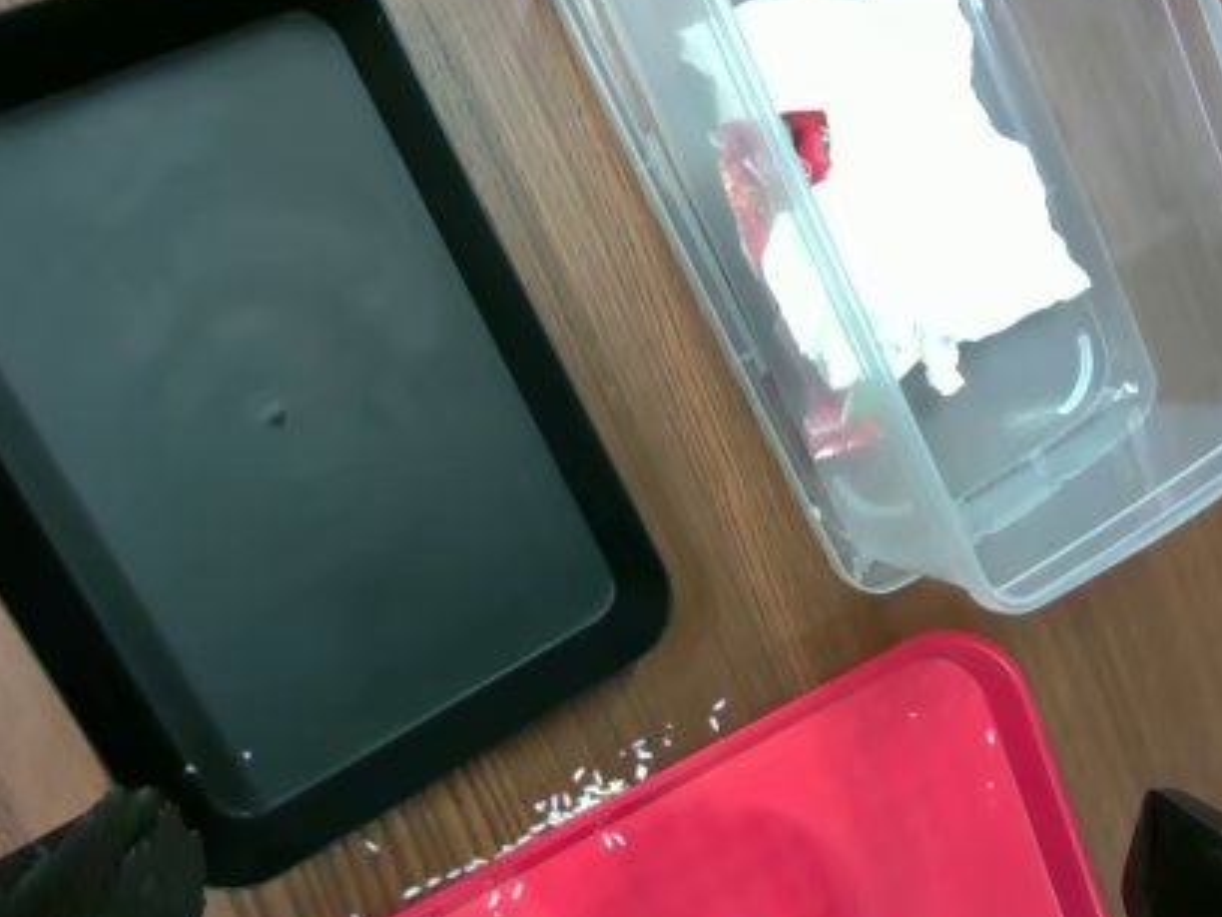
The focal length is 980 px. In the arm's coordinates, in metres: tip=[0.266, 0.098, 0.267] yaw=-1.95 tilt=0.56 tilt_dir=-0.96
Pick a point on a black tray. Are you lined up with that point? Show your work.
Black tray: at (118, 208)
Spot straight below the gripper: (416, 589)
Gap right in the picture ≈ -0.101 m
Gap up in the picture ≈ 0.131 m
Picture right, in the arm's axes = (cos(yaw), sin(yaw)) = (cos(-1.95), sin(-1.95)) = (-0.370, -0.929)
Picture up, in the arm's axes = (-sin(yaw), cos(yaw)) = (0.929, -0.370)
Move = gap right · picture right + gap up · picture up = -0.101 · (-0.370, -0.929) + 0.131 · (0.929, -0.370) = (0.159, 0.045) m
New position = tip + move = (0.266, 0.098) + (0.159, 0.045) = (0.425, 0.143) m
Length of the move = √(0.159² + 0.045²) = 0.165 m
Lined up (within 0.02 m)? 0.165 ≥ 0.02, so no
